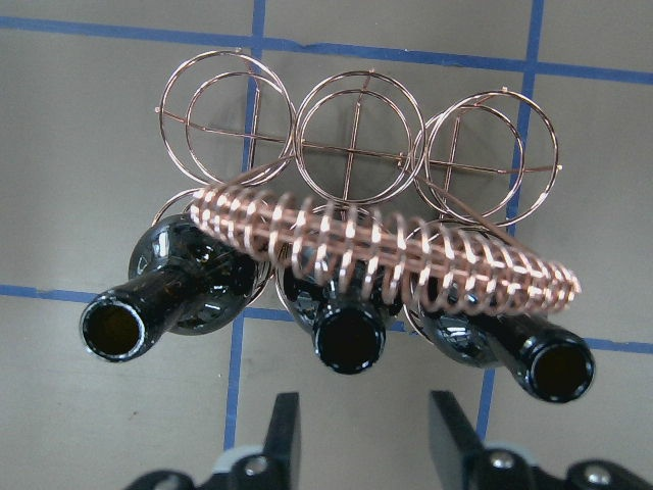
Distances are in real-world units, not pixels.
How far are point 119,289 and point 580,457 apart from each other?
0.458 m

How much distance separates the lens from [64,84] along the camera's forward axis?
413mm

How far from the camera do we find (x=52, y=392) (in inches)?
17.78

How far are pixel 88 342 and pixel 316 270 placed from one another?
0.120 metres

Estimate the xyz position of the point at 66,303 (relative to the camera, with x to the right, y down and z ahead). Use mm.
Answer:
(-249, 58, 440)

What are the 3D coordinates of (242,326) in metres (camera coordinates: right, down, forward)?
(-0.084, 0.078, 0.440)

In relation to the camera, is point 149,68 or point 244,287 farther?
point 149,68

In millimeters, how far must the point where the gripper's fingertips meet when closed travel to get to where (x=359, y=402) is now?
303

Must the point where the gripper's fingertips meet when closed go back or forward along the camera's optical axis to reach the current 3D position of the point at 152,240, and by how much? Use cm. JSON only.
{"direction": "forward", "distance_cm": 9.7}

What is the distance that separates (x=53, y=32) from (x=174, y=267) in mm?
311

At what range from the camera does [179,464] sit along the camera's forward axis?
45.9 centimetres

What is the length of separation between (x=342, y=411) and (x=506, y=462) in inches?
14.12

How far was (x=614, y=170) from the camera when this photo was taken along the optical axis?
0.414 metres

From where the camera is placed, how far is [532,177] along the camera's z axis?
16.41 inches

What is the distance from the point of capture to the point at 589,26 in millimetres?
398

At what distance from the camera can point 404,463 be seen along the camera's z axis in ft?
1.492

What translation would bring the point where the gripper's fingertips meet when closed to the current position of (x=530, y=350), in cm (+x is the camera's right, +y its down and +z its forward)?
(6.2, -2.0, 1.4)

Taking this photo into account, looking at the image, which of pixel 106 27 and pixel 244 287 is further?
pixel 106 27

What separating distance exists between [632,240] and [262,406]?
1.221 feet

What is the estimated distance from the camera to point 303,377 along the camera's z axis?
17.52 inches

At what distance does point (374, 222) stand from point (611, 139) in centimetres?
39.4

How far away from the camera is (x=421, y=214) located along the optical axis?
422 millimetres

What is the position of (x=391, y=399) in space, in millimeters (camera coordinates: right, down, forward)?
(55, 149, 446)

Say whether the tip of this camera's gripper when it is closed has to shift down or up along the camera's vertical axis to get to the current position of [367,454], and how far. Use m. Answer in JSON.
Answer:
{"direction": "down", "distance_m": 0.145}

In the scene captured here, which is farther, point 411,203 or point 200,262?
point 411,203
